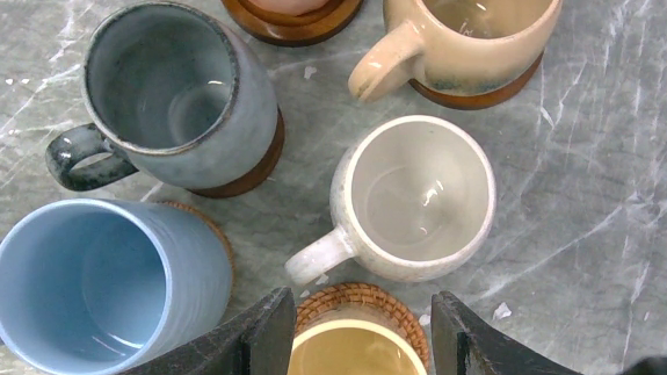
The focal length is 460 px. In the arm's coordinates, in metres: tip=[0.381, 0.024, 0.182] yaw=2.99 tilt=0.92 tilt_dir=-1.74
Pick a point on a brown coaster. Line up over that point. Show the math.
Brown coaster: pixel (346, 293)
Where the gripper would land: (367, 275)
Gap right in the image ≈ -0.015 m
Gap up in the image ≈ -0.012 m
Image right, in the arm's axes = (cos(yaw), sin(yaw)) = (cos(2.99), sin(2.99)) = (-0.989, 0.151)
Image up, in the arm's axes = (-sin(yaw), cos(yaw)) = (-0.151, -0.989)
Move = gap right × image right + gap up × image up = -0.015 × (-0.989, 0.151) + (-0.012) × (-0.151, -0.989) = (0.017, 0.010) m
Target = tip + move = (0.381, 0.024) + (0.017, 0.010) = (0.398, 0.034) m
Distance to move = √(0.017² + 0.010²) = 0.01972 m
Lined up before moving (within 0.02 m)? 0.01972 < 0.02, so yes
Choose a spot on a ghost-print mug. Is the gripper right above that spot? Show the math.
Ghost-print mug: pixel (181, 103)
Where the gripper would land: (367, 275)
Gap right in the image ≈ -0.127 m
Gap up in the image ≈ 0.114 m
Image right, in the arm's axes = (cos(yaw), sin(yaw)) = (cos(2.99), sin(2.99)) = (-0.989, 0.151)
Image up, in the arm's axes = (-sin(yaw), cos(yaw)) = (-0.151, -0.989)
Move = gap right × image right + gap up × image up = -0.127 × (-0.989, 0.151) + 0.114 × (-0.151, -0.989) = (0.108, -0.132) m
Target = tip + move = (0.381, 0.024) + (0.108, -0.132) = (0.489, -0.108) m
Distance to move = √(0.108² + (-0.132)²) = 0.171 m
Lined up (within 0.02 m)? 0.171 ≥ 0.02, so no
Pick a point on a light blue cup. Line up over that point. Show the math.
Light blue cup: pixel (111, 283)
Where the gripper would land: (367, 275)
Gap right in the image ≈ -0.172 m
Gap up in the image ≈ -0.007 m
Image right, in the arm's axes = (cos(yaw), sin(yaw)) = (cos(2.99), sin(2.99)) = (-0.989, 0.151)
Image up, in the arm's axes = (-sin(yaw), cos(yaw)) = (-0.151, -0.989)
Move = gap right × image right + gap up × image up = -0.172 × (-0.989, 0.151) + (-0.007) × (-0.151, -0.989) = (0.171, -0.019) m
Target = tip + move = (0.381, 0.024) + (0.171, -0.019) = (0.552, 0.005) m
Distance to move = √(0.171² + (-0.019)²) = 0.172 m
Lined up before moving (within 0.02 m)? 0.172 ≥ 0.02, so no
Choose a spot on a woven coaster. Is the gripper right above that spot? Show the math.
Woven coaster: pixel (212, 228)
Where the gripper would land: (367, 275)
Gap right in the image ≈ -0.106 m
Gap up in the image ≈ 0.031 m
Image right, in the arm's axes = (cos(yaw), sin(yaw)) = (cos(2.99), sin(2.99)) = (-0.989, 0.151)
Image up, in the arm's axes = (-sin(yaw), cos(yaw)) = (-0.151, -0.989)
Move = gap right × image right + gap up × image up = -0.106 × (-0.989, 0.151) + 0.031 × (-0.151, -0.989) = (0.100, -0.047) m
Target = tip + move = (0.381, 0.024) + (0.100, -0.047) = (0.481, -0.023) m
Distance to move = √(0.100² + (-0.047)²) = 0.110 m
Lined up (within 0.02 m)? 0.110 ≥ 0.02, so no
